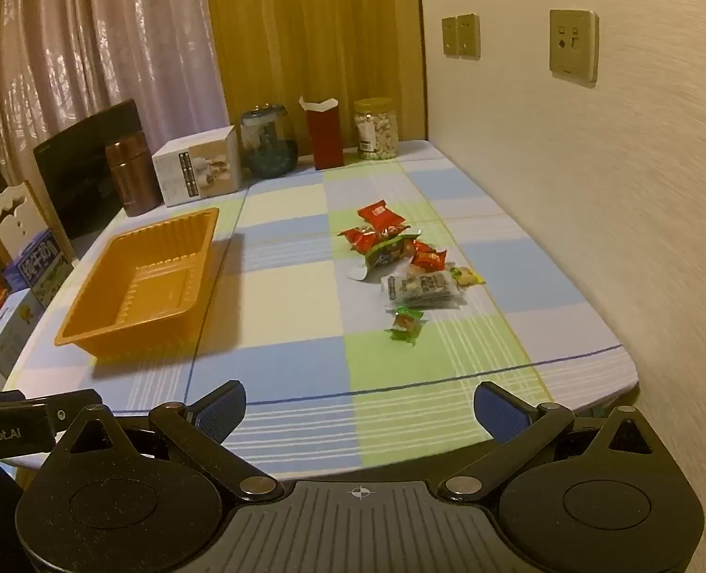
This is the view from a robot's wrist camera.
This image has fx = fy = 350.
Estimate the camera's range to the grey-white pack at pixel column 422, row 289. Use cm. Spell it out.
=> Thirty-eight centimetres.
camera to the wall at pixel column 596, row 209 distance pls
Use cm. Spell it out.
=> Thirty-two centimetres.
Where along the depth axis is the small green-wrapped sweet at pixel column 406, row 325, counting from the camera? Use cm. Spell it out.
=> Thirty-five centimetres.
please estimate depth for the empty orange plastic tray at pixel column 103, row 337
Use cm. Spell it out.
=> Thirty-three centimetres.
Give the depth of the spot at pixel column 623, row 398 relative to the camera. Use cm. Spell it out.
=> Twenty-seven centimetres.
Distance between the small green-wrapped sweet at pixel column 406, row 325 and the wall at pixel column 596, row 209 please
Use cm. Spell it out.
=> Twenty-six centimetres.
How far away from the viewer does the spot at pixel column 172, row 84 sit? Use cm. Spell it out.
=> One hundred thirty-three centimetres.
